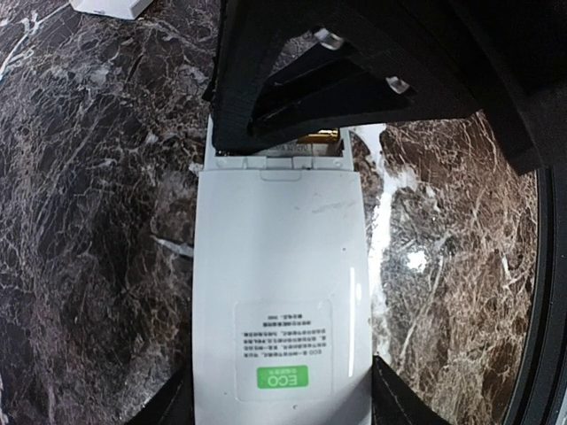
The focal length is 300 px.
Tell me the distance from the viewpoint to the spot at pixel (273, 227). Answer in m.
0.093 metres
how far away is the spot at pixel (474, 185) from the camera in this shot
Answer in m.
0.126 metres
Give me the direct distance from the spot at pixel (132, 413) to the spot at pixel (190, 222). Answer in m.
0.079 metres
